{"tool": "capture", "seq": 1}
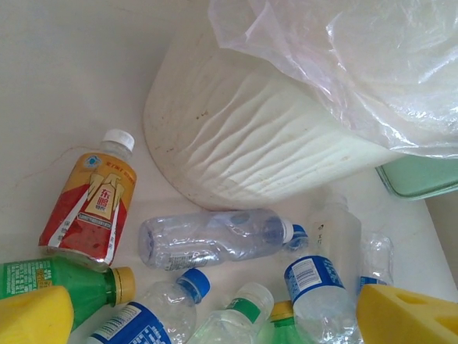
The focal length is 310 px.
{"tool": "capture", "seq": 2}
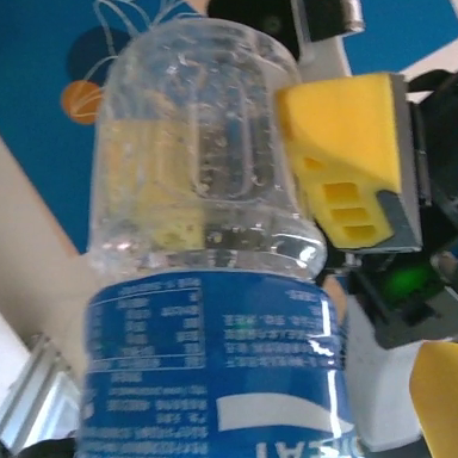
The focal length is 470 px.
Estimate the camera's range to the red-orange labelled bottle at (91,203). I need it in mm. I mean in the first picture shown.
249 mm

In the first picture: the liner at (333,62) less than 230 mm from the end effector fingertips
yes

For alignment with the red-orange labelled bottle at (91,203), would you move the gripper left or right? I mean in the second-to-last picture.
left

